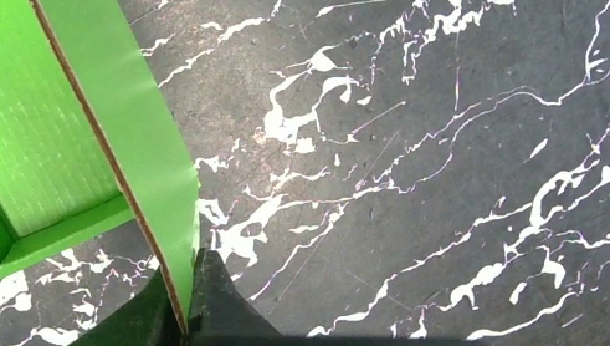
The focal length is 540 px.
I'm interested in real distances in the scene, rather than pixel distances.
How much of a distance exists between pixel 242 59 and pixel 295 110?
0.097 feet

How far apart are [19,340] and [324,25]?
0.18m

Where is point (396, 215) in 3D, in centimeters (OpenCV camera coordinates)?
(3.9, 1.9, 24.5)

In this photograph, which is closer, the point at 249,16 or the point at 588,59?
the point at 249,16

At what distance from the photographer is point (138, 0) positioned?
0.644ft

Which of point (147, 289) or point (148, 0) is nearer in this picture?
point (147, 289)

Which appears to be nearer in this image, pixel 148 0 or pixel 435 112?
pixel 148 0

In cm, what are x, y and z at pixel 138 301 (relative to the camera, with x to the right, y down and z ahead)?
(-3.1, 2.4, 9.5)

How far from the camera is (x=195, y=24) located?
204mm

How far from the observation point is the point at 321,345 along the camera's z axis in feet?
0.11

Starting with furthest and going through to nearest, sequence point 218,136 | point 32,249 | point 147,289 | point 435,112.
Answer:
point 435,112 → point 218,136 → point 32,249 → point 147,289

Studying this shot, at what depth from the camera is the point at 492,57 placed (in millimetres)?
242

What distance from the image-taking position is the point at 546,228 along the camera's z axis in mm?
268

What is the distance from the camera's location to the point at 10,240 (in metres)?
0.20

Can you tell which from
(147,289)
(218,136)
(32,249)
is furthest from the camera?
(218,136)

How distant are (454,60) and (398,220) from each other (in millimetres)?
71

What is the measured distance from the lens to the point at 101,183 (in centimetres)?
20.4

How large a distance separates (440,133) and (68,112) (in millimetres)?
154

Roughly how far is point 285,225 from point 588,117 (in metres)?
0.14

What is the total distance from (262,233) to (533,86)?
133 mm

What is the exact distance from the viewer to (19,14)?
0.18 meters

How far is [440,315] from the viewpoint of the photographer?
0.861ft

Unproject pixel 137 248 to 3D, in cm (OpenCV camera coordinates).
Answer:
(-6.9, 3.1, 21.4)
